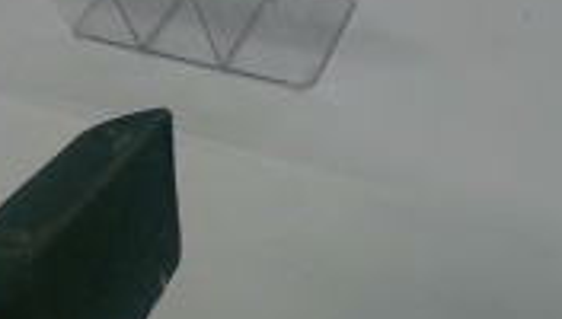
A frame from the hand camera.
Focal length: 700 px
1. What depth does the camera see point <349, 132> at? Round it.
0.28m
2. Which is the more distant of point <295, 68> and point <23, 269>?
point <295, 68>
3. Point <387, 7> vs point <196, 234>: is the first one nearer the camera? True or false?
false
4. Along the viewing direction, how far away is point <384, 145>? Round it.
0.28m
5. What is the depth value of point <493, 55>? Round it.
0.29m
